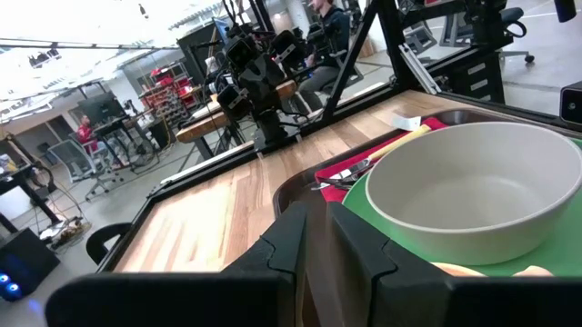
range to the point at (94, 137)	4815 mm.
the point at (456, 161) → the point at (94, 137) length	5691 mm.
camera range to the point at (366, 188)	283 mm.
